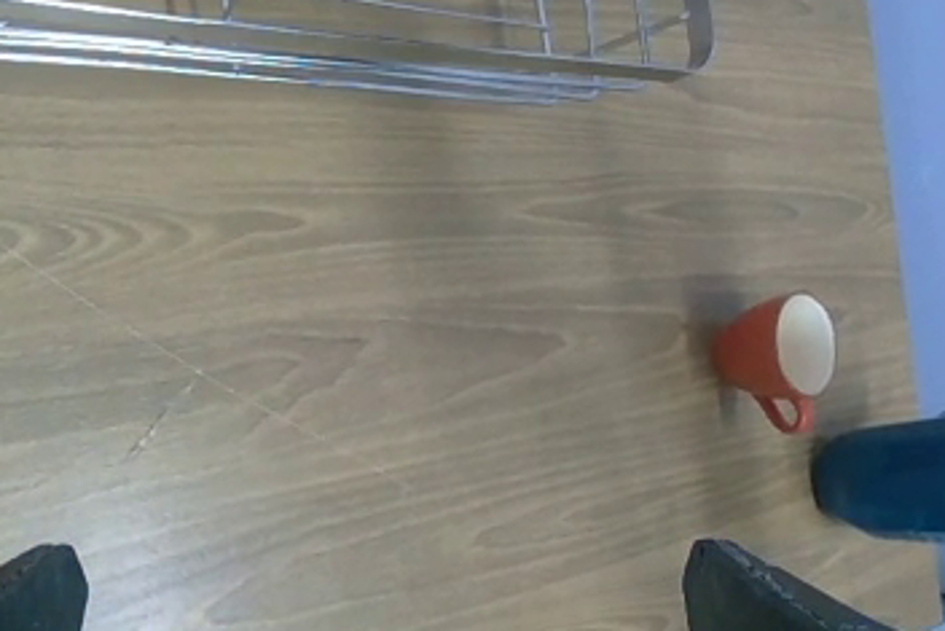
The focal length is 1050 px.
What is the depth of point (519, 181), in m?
0.569
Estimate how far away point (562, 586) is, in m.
0.568
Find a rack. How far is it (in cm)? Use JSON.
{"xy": [224, 36], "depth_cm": 45.8}
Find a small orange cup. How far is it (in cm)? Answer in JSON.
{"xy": [774, 353], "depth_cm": 61.4}
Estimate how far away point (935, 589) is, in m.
0.811
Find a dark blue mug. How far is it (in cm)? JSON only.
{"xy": [919, 476], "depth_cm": 64.6}
